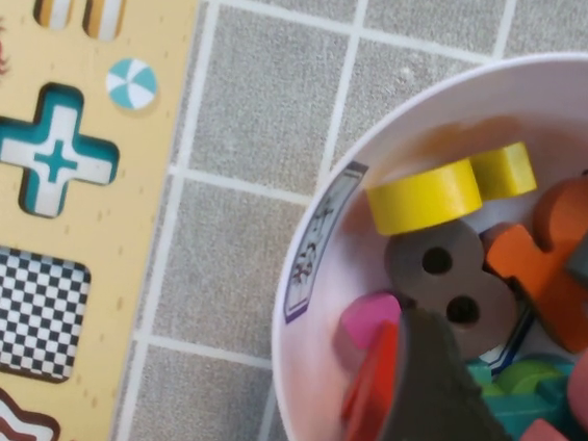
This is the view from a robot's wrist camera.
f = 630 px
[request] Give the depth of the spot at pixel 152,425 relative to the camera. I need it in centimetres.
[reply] 18.3 centimetres.
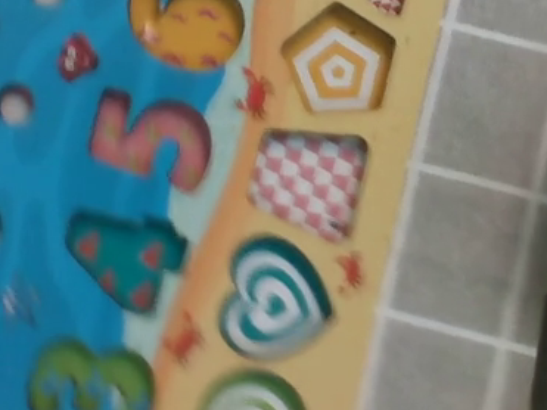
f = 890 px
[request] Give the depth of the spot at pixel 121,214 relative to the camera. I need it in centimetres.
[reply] 30.2 centimetres.
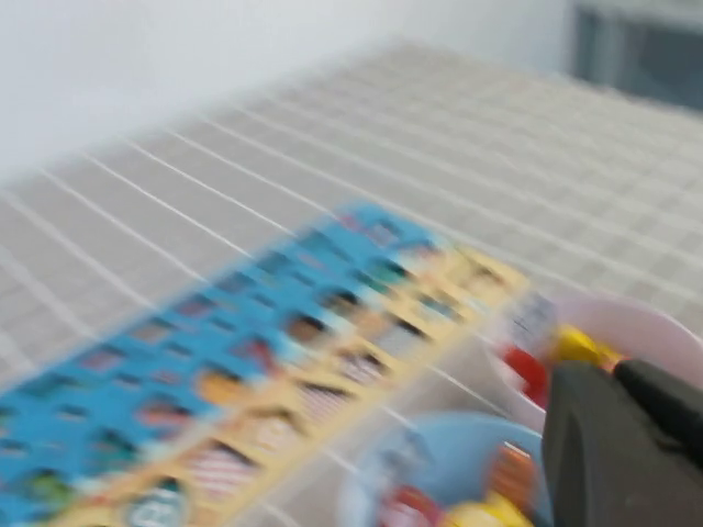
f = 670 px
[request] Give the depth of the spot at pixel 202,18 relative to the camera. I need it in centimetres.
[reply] 74.3 centimetres.
